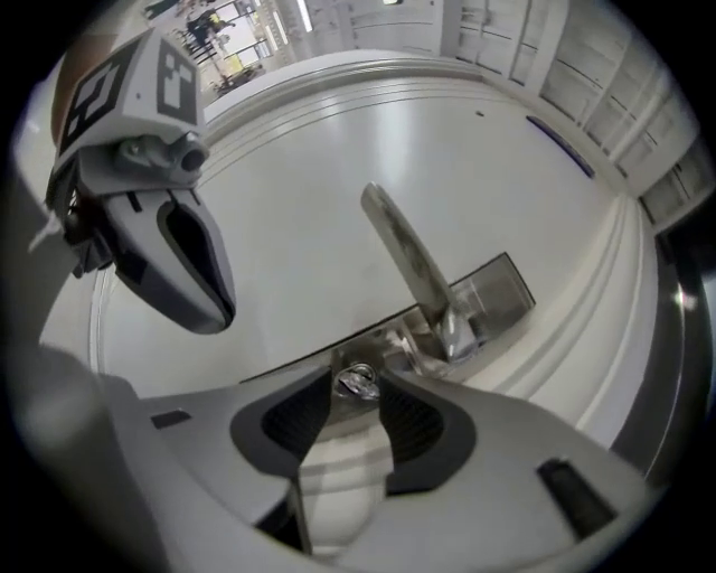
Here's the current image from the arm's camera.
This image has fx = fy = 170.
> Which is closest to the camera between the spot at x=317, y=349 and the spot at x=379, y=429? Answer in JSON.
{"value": "spot at x=379, y=429"}
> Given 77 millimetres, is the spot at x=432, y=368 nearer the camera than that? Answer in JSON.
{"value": false}
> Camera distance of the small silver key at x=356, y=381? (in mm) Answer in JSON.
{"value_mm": 130}
